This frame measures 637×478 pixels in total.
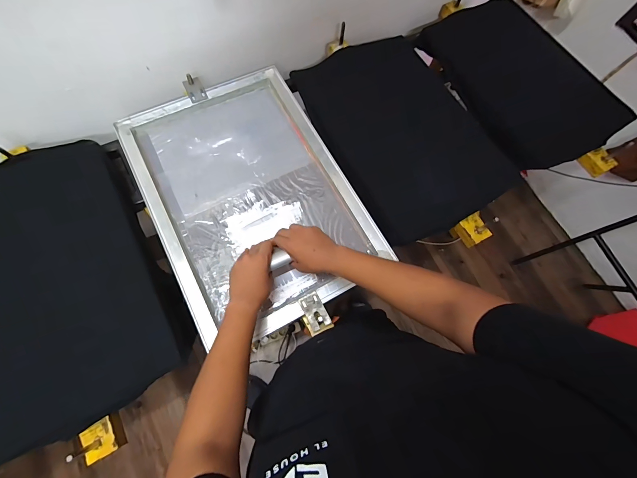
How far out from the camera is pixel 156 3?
27.78 inches

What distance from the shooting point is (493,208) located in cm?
173.2

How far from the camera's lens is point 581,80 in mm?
905

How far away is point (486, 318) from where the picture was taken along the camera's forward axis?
0.366 m

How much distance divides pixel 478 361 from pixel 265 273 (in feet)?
1.223

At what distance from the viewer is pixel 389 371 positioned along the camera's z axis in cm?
43.3

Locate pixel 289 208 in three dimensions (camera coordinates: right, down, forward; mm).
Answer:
(-73, -78, 746)

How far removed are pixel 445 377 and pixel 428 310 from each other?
92 millimetres

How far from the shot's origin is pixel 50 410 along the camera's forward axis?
590 mm

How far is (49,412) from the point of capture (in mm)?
590

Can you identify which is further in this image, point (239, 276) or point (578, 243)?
point (578, 243)

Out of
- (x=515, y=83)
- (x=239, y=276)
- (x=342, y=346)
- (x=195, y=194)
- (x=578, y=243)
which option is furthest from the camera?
(x=578, y=243)

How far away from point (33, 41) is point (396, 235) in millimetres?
1499

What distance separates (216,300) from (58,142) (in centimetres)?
68.6

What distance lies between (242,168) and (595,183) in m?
1.567

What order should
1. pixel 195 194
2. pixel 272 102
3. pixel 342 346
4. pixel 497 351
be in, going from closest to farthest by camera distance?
pixel 497 351
pixel 342 346
pixel 195 194
pixel 272 102

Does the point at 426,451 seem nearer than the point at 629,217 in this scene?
Yes

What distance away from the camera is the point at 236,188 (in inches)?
29.93

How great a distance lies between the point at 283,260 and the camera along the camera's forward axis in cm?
61.5

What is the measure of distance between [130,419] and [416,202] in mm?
1650

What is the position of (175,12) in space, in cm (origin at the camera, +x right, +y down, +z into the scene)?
(-35.2, -55.7, 72.4)

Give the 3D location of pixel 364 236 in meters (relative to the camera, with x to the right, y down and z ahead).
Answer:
(0.115, -0.006, 0.730)

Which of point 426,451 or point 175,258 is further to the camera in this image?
point 175,258
